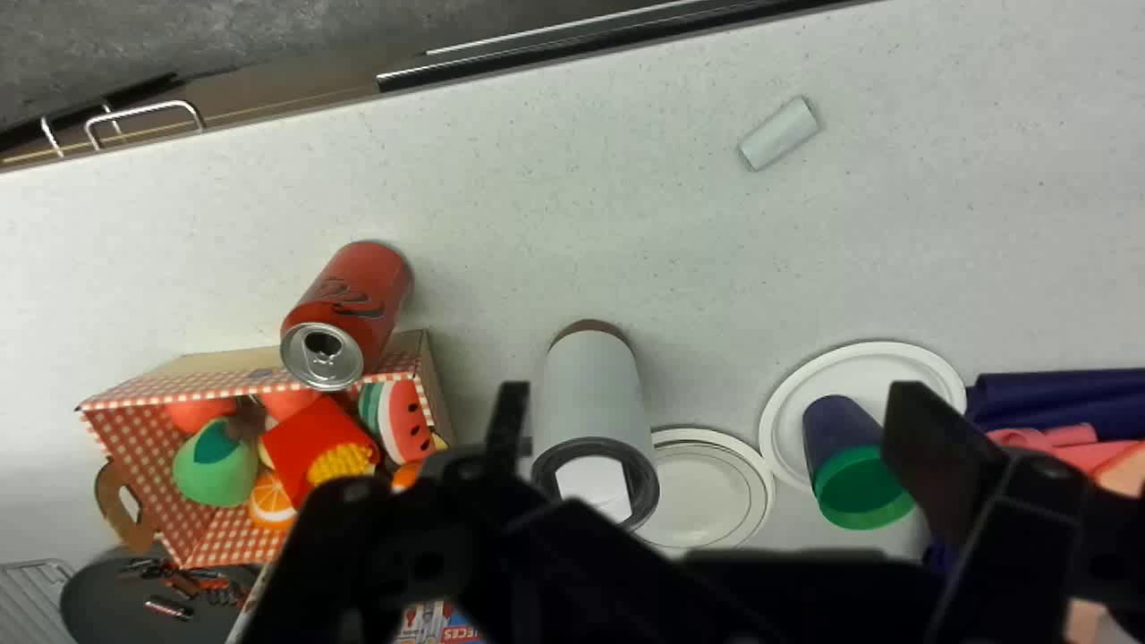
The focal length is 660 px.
### How wide should I open the fingers to get around the red can? Give it in cm. Format: JSON
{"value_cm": 6.5}

### What depth does the camera see the red can at? Give it in cm. Format: JSON
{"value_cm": 42.9}

